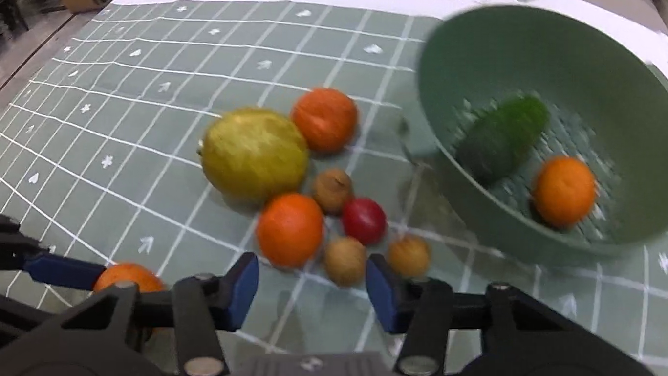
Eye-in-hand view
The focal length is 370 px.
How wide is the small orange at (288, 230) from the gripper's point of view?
roughly 3.8 centimeters
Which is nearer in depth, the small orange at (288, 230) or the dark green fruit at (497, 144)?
the dark green fruit
